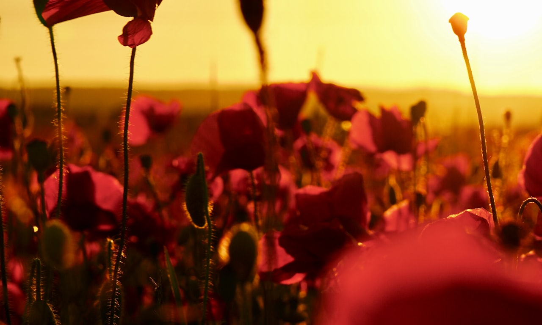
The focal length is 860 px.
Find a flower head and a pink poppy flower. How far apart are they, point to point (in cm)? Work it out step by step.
Flower head: at (150, 118), depth ≈ 87.8 cm
Pink poppy flower: at (86, 199), depth ≈ 54.1 cm
Offset in the image plane ≈ 6.9 cm
Depth offset = 87.8 − 54.1 = 33.7 cm
Distance = √(offset in the image plane² + depth offset²) = √(6.9² + 33.7²) = 34.4 cm
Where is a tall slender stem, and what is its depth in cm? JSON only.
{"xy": [58, 127], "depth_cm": 42.1}
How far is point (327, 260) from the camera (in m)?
0.443
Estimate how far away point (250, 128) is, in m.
0.504
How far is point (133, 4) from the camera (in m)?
0.386
